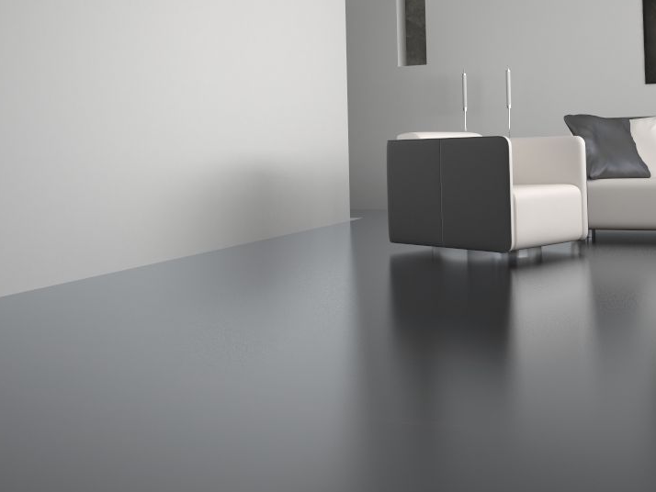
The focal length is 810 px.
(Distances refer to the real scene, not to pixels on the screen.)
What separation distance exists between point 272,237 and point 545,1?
3.81 meters

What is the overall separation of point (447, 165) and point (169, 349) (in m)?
2.38

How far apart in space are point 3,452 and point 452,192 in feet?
10.4

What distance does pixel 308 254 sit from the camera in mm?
4768

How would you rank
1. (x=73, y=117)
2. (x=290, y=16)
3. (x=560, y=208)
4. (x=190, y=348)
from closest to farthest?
(x=190, y=348), (x=73, y=117), (x=560, y=208), (x=290, y=16)

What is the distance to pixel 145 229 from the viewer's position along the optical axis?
4.44m

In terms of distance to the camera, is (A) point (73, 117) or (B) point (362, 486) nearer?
(B) point (362, 486)

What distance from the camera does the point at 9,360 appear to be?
2.43m

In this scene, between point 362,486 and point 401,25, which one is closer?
point 362,486

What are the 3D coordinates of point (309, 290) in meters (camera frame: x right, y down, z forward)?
(-0.08, 0.19, 3.52)

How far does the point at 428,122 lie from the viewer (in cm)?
816

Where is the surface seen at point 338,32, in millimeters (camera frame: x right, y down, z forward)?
(91, -1827, 6780)

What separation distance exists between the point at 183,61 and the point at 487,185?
1912 mm

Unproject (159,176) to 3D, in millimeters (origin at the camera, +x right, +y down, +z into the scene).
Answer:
(-946, -389, 4531)

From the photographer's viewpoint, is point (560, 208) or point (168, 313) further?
point (560, 208)

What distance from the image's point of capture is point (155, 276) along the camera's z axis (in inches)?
158

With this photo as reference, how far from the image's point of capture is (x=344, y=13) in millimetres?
6882

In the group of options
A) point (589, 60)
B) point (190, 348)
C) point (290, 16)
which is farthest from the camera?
point (589, 60)

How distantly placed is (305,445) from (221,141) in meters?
3.65

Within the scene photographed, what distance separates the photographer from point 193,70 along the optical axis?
479 cm

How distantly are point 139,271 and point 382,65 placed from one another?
4786 mm

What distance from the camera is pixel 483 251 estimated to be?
4497 mm

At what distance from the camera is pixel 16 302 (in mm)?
3388
